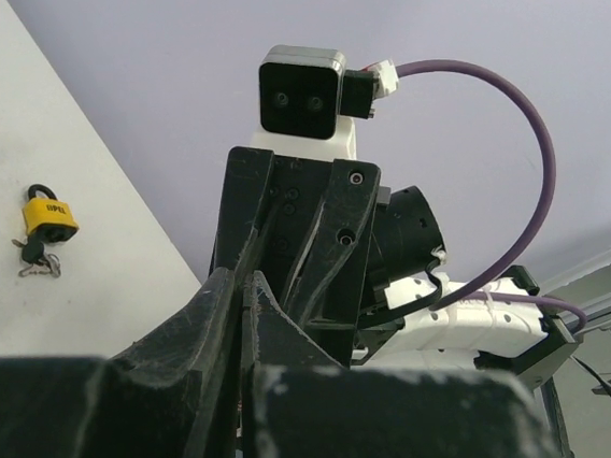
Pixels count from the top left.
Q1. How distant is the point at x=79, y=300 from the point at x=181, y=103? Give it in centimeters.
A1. About 36.0 centimeters

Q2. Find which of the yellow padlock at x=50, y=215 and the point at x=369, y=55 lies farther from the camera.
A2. The point at x=369, y=55

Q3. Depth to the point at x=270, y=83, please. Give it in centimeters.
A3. About 23.7 centimeters

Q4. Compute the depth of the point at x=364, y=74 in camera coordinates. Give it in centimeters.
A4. About 23.7 centimeters

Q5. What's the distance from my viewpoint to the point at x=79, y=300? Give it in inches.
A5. About 18.2 inches

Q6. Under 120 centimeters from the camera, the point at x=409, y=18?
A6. Yes

